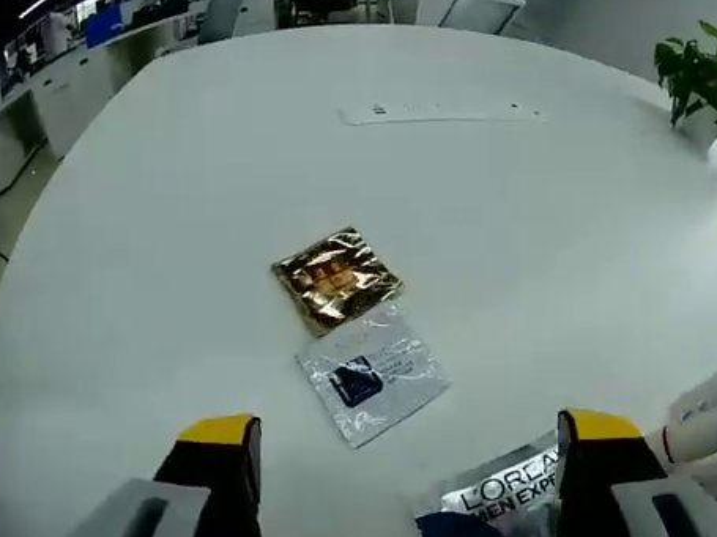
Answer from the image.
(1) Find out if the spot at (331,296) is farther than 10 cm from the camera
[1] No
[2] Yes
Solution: 2
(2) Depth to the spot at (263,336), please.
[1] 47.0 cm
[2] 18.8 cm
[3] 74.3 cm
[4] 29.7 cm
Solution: 2
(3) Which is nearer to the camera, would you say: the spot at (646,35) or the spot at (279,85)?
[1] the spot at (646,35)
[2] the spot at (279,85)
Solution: 2
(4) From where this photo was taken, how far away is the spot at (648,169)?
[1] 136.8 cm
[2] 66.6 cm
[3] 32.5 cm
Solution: 3
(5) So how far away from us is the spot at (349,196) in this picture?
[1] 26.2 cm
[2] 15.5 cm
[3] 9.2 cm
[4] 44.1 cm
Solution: 1
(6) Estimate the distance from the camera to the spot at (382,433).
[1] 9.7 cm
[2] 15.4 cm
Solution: 2
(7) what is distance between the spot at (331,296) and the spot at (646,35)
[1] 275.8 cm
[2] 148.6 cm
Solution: 1
